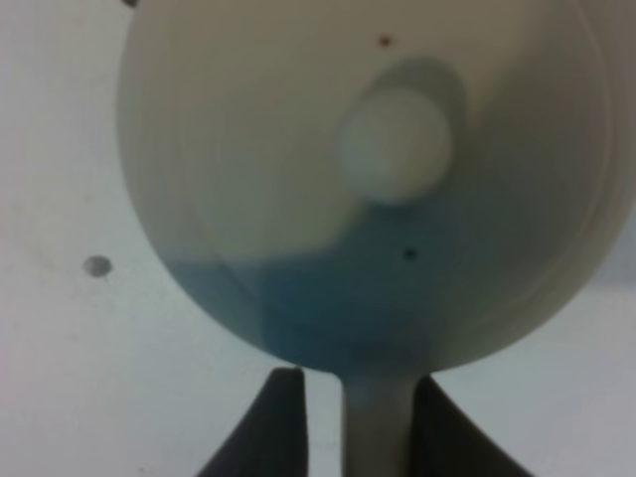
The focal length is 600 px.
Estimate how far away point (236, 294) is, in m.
0.162
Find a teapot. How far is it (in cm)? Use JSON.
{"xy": [298, 149], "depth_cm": 14.9}
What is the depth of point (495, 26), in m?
0.137
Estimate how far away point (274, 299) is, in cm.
16.0
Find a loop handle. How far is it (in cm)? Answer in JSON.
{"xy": [378, 437], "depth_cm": 10.6}
